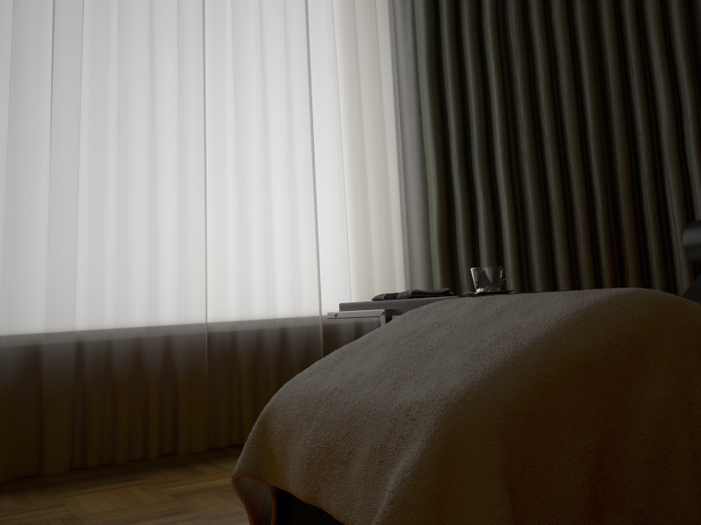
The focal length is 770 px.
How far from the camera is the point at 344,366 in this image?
149cm

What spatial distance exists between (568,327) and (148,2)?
2.19 meters

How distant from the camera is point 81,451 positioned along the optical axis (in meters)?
2.62

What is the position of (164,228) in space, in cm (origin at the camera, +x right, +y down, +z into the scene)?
(-67, -13, 279)

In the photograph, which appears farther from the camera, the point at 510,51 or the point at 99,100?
the point at 510,51

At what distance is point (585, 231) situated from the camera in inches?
121

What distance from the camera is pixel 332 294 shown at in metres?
3.11

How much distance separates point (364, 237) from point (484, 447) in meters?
2.11

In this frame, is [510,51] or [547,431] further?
[510,51]

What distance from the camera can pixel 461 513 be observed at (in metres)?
1.06

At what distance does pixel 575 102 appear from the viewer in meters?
3.11

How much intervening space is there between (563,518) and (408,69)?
2526 millimetres

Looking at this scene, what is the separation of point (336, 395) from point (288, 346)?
1642 millimetres

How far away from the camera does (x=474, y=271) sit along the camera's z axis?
2.27 m

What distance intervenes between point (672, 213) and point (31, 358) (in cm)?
243

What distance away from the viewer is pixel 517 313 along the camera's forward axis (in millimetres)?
1366

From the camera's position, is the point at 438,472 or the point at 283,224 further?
the point at 283,224

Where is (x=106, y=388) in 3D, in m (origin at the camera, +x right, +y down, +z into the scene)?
(-0.82, 0.42, 2.66)

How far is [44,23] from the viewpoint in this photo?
8.61ft

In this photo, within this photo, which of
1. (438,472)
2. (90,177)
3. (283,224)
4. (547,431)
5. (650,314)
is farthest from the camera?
(283,224)

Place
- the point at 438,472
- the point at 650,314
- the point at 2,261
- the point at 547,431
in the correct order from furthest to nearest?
the point at 2,261 → the point at 650,314 → the point at 547,431 → the point at 438,472

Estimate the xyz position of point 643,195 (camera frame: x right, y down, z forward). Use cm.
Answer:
(120, -27, 308)

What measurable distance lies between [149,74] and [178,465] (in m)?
1.39
